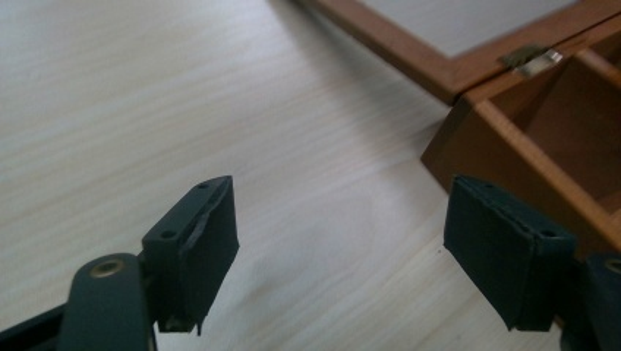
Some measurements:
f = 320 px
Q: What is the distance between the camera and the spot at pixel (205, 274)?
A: I'd estimate 0.076 m.
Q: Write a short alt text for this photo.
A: A dark gripper over a pale wood-grain surface, beside an open brown wooden box.
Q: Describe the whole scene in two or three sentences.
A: An open brown wooden box with a hinged lid sits at the upper right on a pale surface with a wood-grain look. Dark gripper fingers reach in from the bottom of the view, with nothing held between them.
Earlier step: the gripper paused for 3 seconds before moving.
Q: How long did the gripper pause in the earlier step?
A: 3 seconds
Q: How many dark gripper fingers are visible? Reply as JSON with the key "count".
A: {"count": 2}
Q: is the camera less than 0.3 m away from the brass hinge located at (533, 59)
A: Yes.
